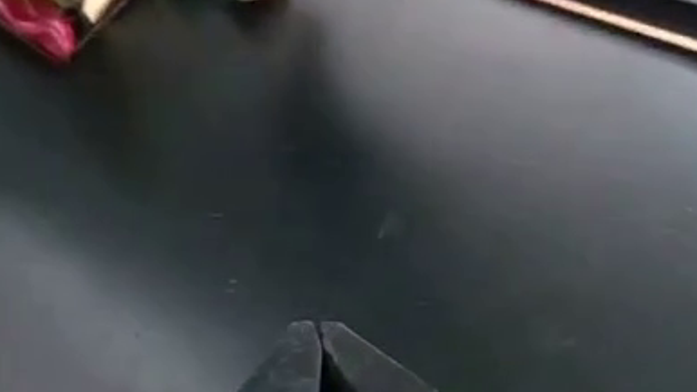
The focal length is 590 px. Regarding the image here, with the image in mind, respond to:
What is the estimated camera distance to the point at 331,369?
0.275 ft

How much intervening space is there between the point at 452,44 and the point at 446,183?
9.2cm

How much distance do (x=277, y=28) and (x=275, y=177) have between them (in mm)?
115

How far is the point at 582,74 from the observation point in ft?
1.05

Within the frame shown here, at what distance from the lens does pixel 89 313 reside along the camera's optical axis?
288 millimetres

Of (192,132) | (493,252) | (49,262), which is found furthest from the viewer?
(192,132)

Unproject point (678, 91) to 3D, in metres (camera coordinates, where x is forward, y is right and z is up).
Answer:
(0.304, 0.154, 0.048)

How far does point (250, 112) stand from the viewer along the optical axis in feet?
1.13

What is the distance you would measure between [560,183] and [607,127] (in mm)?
38

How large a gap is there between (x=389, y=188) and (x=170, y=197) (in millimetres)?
121

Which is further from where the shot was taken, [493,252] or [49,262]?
[49,262]

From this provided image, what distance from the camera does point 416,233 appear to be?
285mm

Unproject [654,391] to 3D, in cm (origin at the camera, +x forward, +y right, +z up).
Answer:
(23.4, 11.5, -7.5)

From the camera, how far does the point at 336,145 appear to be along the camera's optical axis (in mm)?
320

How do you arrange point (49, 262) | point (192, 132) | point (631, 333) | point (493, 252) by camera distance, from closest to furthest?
point (631, 333) → point (493, 252) → point (49, 262) → point (192, 132)

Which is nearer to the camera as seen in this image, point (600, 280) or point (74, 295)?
point (600, 280)

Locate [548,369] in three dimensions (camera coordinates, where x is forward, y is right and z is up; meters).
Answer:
(0.243, 0.079, -0.070)

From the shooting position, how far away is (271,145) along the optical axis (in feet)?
1.07

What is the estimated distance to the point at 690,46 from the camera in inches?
12.42

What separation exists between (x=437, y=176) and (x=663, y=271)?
0.10 metres

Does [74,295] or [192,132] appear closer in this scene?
[74,295]

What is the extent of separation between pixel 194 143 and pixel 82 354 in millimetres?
134

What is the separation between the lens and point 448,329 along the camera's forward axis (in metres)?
0.26
